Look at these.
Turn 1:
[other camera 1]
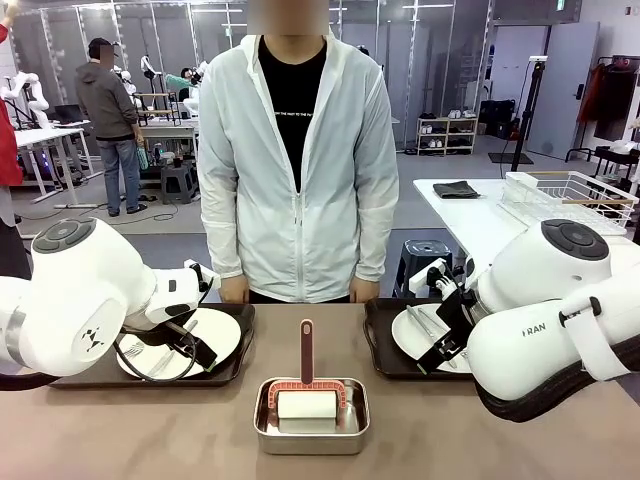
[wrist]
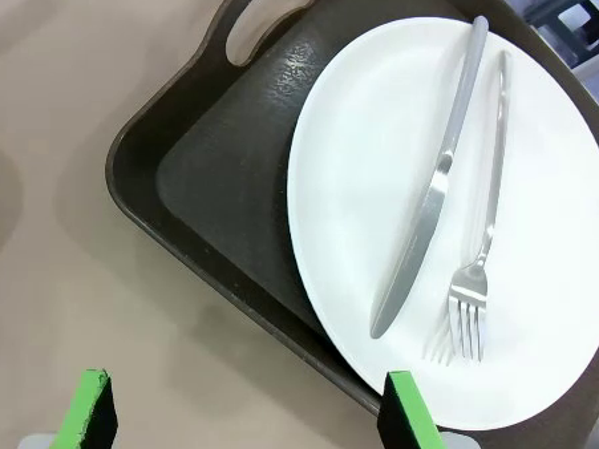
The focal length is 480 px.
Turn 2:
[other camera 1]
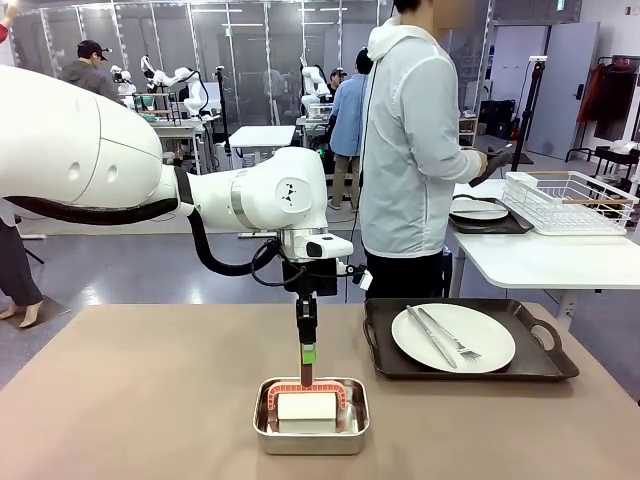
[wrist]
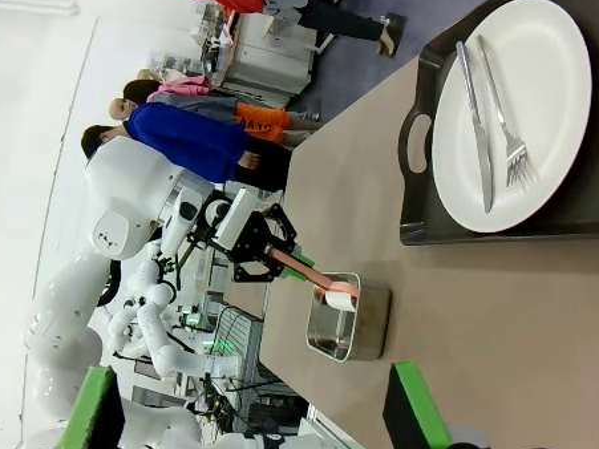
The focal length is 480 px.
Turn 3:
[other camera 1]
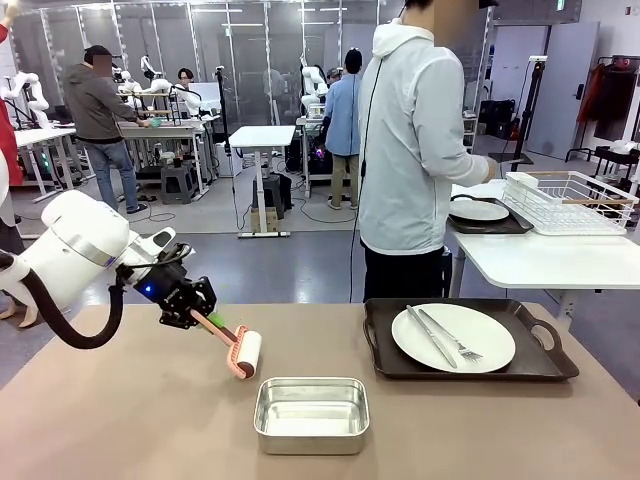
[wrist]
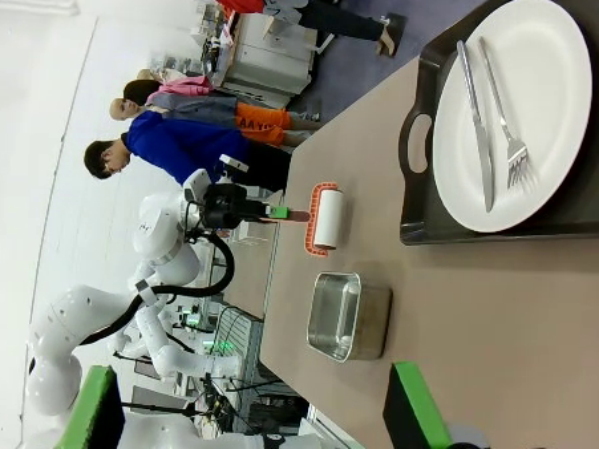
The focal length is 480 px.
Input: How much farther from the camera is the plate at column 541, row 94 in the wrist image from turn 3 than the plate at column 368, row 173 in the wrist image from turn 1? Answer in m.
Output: 0.161 m
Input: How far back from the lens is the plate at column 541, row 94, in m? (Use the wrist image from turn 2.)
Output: 0.425 m
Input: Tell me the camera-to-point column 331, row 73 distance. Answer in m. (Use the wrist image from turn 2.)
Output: 3.626 m
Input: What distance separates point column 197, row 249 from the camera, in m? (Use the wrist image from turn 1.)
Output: 0.232 m
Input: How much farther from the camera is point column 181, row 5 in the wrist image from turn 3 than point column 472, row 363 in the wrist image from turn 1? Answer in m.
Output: 4.320 m
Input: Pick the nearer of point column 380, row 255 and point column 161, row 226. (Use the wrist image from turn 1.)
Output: Point column 161, row 226
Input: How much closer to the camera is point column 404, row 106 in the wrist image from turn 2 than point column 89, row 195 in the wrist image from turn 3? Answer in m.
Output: 3.725 m
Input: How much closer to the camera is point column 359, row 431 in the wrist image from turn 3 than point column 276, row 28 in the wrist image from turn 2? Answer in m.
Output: 3.035 m
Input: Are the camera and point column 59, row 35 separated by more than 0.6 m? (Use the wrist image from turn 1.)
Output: No
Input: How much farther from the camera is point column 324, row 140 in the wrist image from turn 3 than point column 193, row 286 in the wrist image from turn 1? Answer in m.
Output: 0.853 m
